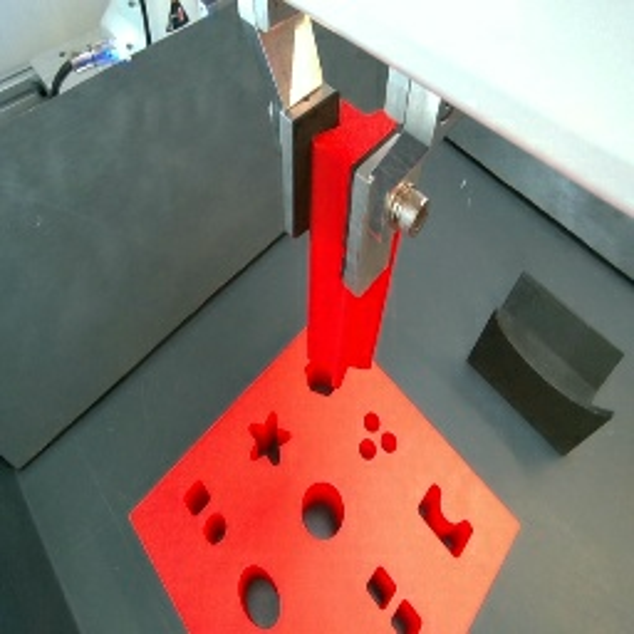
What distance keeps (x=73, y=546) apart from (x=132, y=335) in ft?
0.517

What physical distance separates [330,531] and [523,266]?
0.356m

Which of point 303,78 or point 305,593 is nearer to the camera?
point 303,78

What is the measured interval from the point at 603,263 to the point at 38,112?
0.648 metres

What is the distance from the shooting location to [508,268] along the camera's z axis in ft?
1.632

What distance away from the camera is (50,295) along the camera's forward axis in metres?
0.369

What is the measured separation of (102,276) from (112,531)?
18.5cm

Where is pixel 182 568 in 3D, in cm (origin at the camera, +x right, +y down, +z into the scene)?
(-9.8, 14.4, 29.7)

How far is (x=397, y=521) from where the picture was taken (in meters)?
0.315

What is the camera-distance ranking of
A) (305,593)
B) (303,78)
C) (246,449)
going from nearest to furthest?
(303,78), (305,593), (246,449)

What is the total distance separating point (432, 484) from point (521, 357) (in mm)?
138

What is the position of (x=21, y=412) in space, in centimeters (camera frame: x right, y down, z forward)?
(-27.4, 6.6, 36.4)

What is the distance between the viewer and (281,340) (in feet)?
1.446

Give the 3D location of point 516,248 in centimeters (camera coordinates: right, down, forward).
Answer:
(27.4, -7.1, 51.1)

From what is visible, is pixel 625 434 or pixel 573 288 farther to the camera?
pixel 573 288

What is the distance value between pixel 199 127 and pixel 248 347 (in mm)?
188

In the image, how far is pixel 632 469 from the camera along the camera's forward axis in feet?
1.279

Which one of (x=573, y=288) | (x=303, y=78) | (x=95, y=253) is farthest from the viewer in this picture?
(x=573, y=288)

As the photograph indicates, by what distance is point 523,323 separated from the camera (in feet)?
1.497

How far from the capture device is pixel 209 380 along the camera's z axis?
41.8cm

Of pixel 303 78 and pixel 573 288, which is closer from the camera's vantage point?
pixel 303 78

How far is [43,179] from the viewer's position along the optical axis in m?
0.352

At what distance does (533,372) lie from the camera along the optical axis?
1.228 feet
